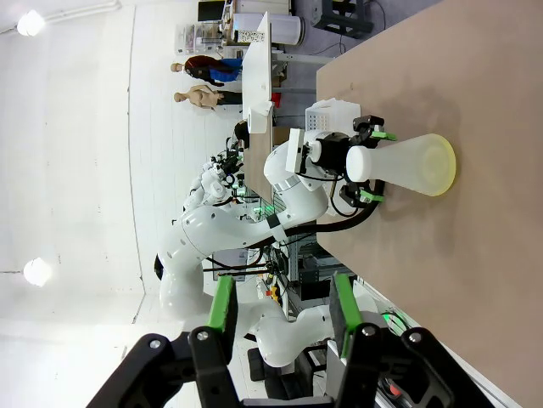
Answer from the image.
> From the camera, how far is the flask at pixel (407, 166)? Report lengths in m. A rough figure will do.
Approximately 0.41 metres.
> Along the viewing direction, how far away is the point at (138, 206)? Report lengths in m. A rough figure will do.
Close to 4.16 metres.
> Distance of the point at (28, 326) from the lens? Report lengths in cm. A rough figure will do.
294 centimetres.
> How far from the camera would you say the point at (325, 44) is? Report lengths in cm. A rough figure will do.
Its depth is about 267 centimetres.
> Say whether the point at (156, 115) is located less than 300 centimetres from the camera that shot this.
no
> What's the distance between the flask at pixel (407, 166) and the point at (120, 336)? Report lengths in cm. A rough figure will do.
approx 386 centimetres
